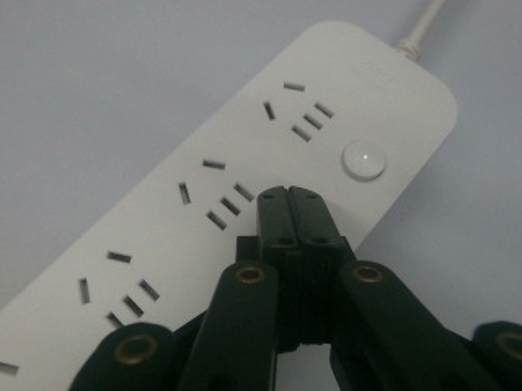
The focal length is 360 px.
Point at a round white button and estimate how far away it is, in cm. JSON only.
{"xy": [364, 160], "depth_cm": 11.7}
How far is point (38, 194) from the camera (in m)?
0.149
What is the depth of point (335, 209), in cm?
11.3
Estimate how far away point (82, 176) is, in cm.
15.1
